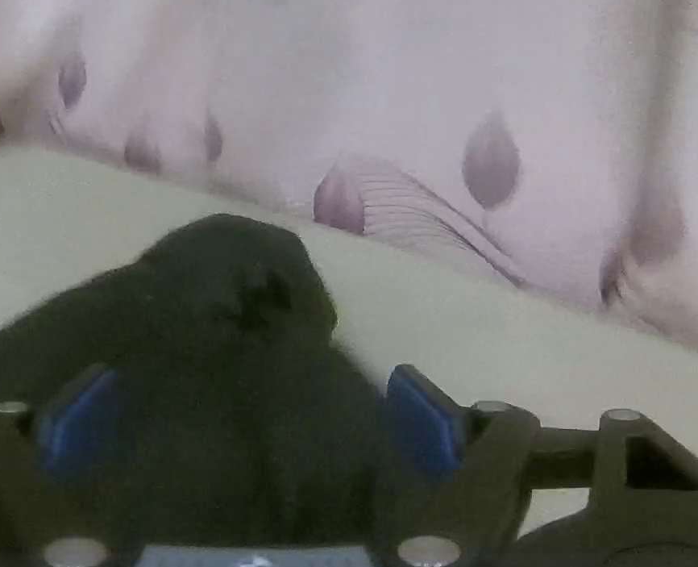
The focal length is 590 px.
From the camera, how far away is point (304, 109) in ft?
1.85

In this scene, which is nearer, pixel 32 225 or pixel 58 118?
pixel 32 225

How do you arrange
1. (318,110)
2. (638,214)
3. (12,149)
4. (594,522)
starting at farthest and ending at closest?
(12,149) → (318,110) → (638,214) → (594,522)

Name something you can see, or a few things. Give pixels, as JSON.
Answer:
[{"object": "jacket", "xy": [236, 309]}]

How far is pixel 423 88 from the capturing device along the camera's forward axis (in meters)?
0.51

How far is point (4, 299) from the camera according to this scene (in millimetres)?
424

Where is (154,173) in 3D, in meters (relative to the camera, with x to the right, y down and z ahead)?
(-0.236, -0.134, 0.696)

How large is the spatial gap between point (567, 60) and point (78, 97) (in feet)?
1.94

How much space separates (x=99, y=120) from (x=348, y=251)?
15.36 inches

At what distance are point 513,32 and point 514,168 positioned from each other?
0.391ft

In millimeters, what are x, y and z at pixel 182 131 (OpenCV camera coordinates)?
(-188, -174, 652)

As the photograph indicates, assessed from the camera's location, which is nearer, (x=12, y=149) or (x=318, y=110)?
(x=318, y=110)

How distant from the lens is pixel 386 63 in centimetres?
51.4

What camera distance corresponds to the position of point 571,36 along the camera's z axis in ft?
1.45

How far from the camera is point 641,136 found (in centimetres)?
45.1

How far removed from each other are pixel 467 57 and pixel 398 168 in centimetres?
12.8

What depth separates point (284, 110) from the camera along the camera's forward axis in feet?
1.86

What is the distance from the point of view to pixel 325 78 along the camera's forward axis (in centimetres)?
53.9
